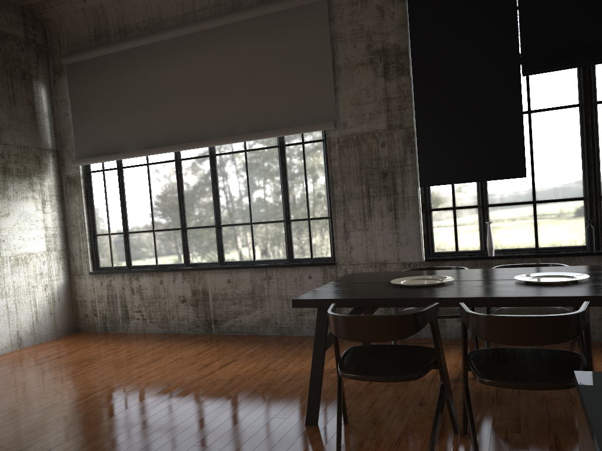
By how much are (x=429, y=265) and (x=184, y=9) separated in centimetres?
501

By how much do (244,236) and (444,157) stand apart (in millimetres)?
2981

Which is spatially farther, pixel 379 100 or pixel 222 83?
pixel 222 83

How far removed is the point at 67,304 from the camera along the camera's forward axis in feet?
28.2

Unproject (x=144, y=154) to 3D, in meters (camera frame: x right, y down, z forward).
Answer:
(-2.35, -1.31, 7.80)

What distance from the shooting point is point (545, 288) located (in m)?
3.70

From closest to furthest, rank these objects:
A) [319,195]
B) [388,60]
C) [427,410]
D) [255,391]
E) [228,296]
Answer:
[427,410], [255,391], [388,60], [319,195], [228,296]

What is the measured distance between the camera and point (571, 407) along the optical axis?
4.05m

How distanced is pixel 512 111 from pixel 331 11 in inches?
102

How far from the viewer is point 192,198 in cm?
781

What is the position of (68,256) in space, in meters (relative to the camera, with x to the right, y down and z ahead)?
(-3.87, 0.23, 8.67)

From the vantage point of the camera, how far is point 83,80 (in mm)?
8246

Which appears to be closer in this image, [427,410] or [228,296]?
[427,410]

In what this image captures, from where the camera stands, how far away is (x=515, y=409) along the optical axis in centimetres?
409

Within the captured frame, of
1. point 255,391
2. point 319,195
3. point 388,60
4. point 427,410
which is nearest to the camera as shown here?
point 427,410

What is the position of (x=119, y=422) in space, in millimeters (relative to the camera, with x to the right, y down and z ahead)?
(-1555, 1547, 4468)

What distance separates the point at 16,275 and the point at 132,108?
3.04 metres

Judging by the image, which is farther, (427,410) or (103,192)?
(103,192)

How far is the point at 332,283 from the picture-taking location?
4.80 metres

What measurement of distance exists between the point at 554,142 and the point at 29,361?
7.10 metres

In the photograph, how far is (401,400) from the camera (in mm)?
4461

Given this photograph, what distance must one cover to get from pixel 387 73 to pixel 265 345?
3.79m

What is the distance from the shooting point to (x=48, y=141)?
27.6 feet
